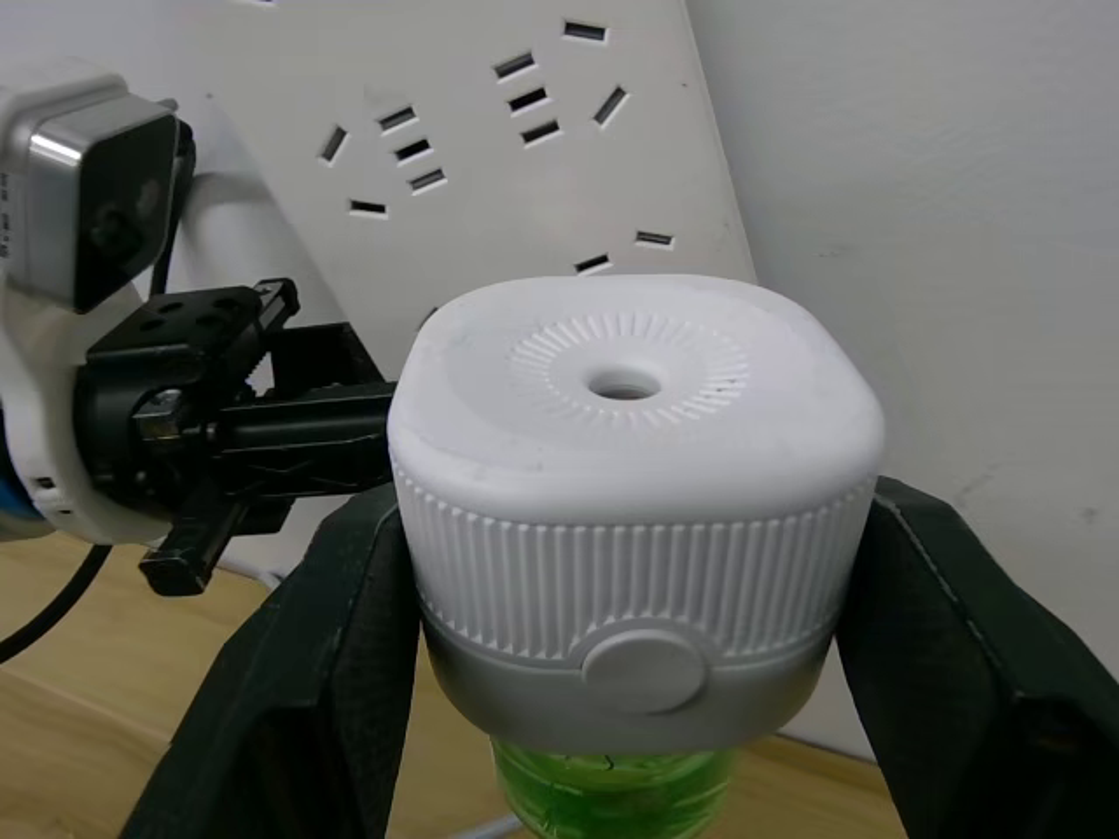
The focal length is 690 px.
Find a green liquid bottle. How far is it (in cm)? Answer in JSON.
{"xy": [612, 794], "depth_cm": 8.8}
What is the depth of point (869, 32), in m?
0.141
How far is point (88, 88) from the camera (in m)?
0.126
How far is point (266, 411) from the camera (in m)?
0.147
